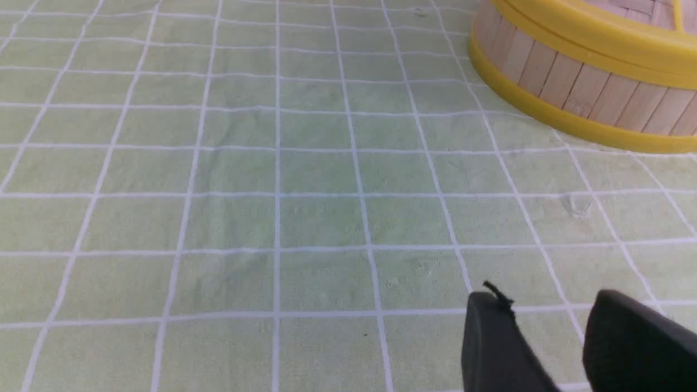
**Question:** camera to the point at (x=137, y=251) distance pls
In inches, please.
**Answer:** approximately 9.7 inches

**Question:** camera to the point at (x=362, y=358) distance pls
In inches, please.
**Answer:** approximately 8.6 inches

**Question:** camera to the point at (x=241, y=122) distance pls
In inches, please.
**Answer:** approximately 12.8 inches

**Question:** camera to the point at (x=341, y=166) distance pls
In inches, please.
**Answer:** approximately 12.0 inches

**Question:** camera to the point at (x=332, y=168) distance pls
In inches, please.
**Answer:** approximately 12.0 inches

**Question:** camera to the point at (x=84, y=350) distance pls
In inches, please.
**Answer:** approximately 8.2 inches

